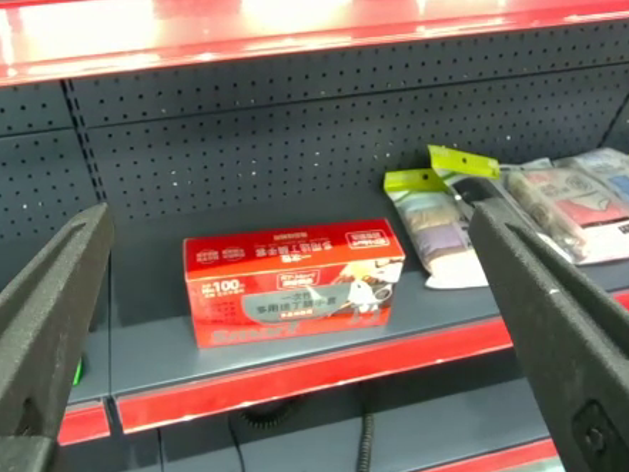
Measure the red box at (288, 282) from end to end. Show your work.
Actual size ≈ 23.4 cm
Edge pixels: (188, 293), (400, 271)
Apparent size = √((400 - 188)² + (293 - 271)²) = 213 px
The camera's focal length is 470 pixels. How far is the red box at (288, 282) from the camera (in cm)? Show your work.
Depth = focal length × actual size / apparent size = 470 × 23.4 / 213 = 51.6 cm
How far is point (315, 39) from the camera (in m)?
0.27
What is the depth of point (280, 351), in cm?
56.1
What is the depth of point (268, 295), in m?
0.52
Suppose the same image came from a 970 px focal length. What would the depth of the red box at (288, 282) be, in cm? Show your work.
Depth = focal length × actual size / apparent size = 970 × 23.4 / 213 = 106.6 cm
